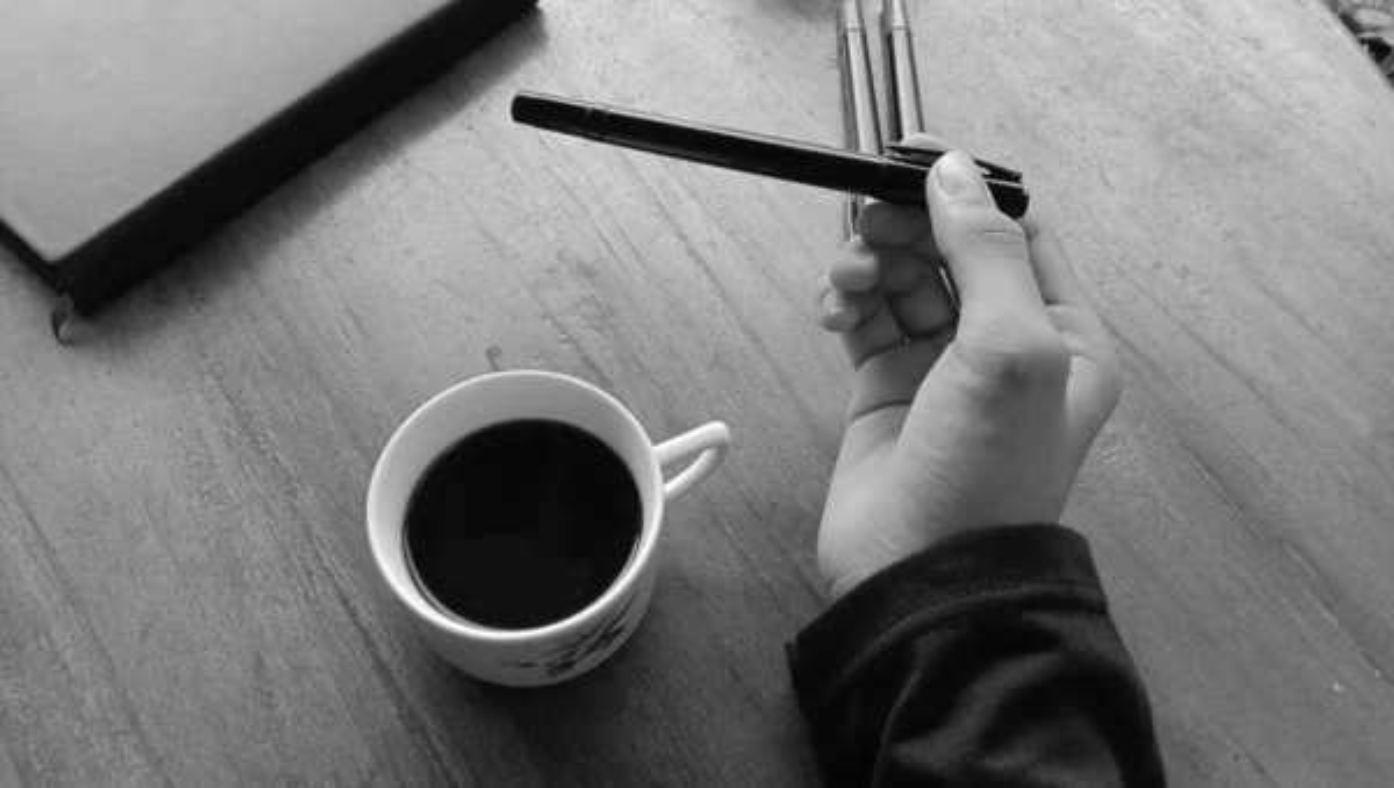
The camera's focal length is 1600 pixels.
(1) Please give distance of the cup rim at 477,628 from the sleeve cuff at 935,591. Round it.
Solution: around 12 cm
(2) In the actual world, the pen clip at 939,152 is how far from the black pen at 760,152? Round it.
Solution: around 6 cm
(3) I want to know how far the black pen at 760,152 is from the camera. Round it.
Solution: around 45 cm
(4) What's the depth of the pen clip at 939,152 in this frame? Round it.
Solution: around 48 cm
(5) The cup rim at 477,628 closer than 57 cm to the lens? (Y/N)
Solution: Y
(6) How far is the sleeve cuff at 935,591 from where the picture was taken? Round it.
Solution: around 43 cm
(7) Which of the spot at 314,268 and the white coffee cup at 614,600 is at the greater distance from the camera?
Solution: the spot at 314,268
